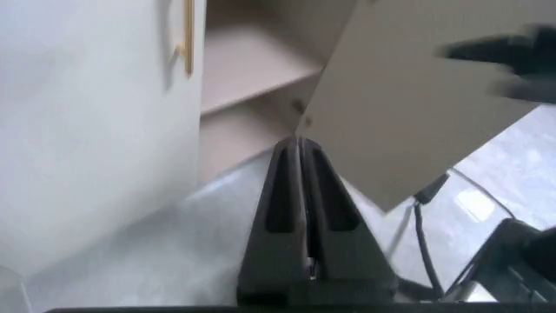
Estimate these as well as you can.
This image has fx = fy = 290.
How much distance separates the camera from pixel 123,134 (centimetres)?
37.2 cm
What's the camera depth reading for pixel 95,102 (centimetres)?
30.6 cm
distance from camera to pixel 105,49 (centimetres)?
27.0 cm
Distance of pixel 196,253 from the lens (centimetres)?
75.0 cm
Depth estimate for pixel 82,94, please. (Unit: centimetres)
29.0 cm
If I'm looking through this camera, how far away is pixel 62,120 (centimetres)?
29.7 cm
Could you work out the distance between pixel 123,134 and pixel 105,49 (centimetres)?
13.1 cm
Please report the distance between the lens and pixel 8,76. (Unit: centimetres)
23.5 cm
